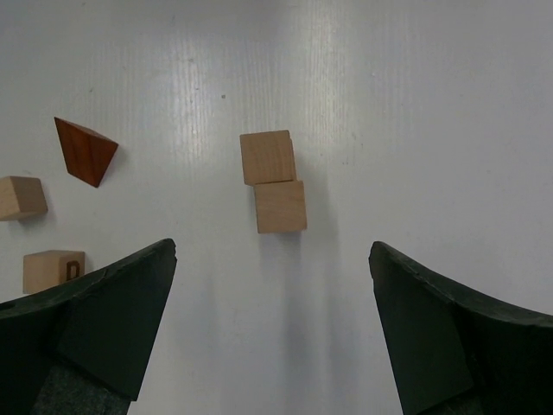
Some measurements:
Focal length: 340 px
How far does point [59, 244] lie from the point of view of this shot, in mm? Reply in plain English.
The depth of point [59, 244] is 286 millimeters.
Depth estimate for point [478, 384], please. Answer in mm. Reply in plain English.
Looking through the camera, point [478, 384] is about 66 millimeters away.
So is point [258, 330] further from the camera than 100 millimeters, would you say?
yes
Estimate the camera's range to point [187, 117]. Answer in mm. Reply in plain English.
Point [187, 117] appears at a camera distance of 277 millimeters.
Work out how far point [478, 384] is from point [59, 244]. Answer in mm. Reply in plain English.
The Euclidean distance from point [478, 384] to point [59, 244] measures 317 millimeters.
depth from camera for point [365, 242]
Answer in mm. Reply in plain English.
Point [365, 242] has a depth from the camera of 272 millimeters.
